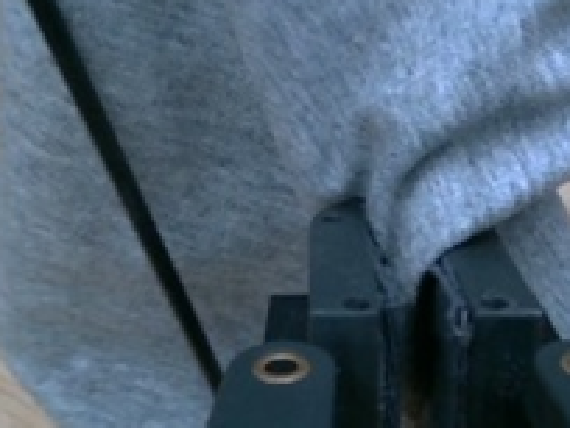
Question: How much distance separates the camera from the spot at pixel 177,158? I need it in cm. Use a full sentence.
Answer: Relative to the camera, the spot at pixel 177,158 sits at a depth of 13.0 cm.

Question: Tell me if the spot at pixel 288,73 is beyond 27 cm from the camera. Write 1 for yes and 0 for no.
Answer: 0

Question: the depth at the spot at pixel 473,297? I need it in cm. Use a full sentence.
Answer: The spot at pixel 473,297 appears at a camera distance of 7.7 cm.

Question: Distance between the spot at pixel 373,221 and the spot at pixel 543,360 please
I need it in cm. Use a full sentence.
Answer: The distance of the spot at pixel 373,221 from the spot at pixel 543,360 is about 3.5 cm.

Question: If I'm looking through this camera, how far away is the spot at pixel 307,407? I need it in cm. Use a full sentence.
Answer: In this image, the depth of the spot at pixel 307,407 is roughly 6.3 cm.

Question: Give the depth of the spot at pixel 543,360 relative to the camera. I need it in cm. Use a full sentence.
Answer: The distance between the camera and the spot at pixel 543,360 comes out to 6.8 cm.

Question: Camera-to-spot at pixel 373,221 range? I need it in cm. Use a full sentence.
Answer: The estimated depth of the spot at pixel 373,221 from the camera is 9.7 cm.

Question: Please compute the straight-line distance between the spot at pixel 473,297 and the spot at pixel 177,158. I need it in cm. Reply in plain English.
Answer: Straight-line distance, the spot at pixel 473,297 to the spot at pixel 177,158: 7.0 cm.

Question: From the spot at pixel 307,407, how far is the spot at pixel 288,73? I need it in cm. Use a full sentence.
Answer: The actual distance between the spot at pixel 307,407 and the spot at pixel 288,73 is close to 6.5 cm.

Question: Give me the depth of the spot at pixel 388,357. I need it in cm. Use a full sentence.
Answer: Measured from the camera, the spot at pixel 388,357 is 8.7 cm away.

